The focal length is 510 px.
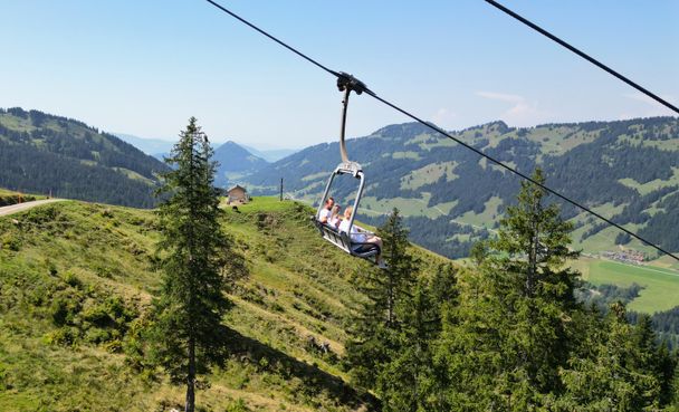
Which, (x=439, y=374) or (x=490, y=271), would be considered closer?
(x=490, y=271)

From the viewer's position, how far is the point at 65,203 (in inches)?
2128

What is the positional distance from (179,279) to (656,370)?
6081 centimetres

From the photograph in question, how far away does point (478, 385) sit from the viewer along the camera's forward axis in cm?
2330

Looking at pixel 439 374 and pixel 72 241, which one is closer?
pixel 439 374

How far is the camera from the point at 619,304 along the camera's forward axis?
57000 millimetres

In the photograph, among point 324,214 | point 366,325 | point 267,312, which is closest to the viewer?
point 324,214

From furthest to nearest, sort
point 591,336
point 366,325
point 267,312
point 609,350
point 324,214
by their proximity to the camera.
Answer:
point 267,312 → point 366,325 → point 591,336 → point 609,350 → point 324,214

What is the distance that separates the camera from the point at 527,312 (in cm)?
2150

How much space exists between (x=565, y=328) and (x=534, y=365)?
6.96 feet

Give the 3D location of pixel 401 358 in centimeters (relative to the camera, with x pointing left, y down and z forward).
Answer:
(-363, 897, 2972)

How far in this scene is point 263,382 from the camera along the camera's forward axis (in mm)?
37844

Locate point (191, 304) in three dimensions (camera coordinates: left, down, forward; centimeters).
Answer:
(823, 547, 2820)

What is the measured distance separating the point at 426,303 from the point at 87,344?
874 inches

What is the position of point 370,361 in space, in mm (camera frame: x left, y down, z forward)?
(-2370, 11981, 39125)

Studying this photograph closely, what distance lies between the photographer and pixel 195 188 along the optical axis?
94.1 ft

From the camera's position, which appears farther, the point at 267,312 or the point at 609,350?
the point at 267,312

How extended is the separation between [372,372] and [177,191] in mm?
20682

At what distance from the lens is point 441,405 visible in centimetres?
2800

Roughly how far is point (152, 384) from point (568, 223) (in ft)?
86.4

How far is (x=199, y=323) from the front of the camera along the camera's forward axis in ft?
94.3

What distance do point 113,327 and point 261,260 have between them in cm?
4094

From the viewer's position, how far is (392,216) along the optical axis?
3616cm
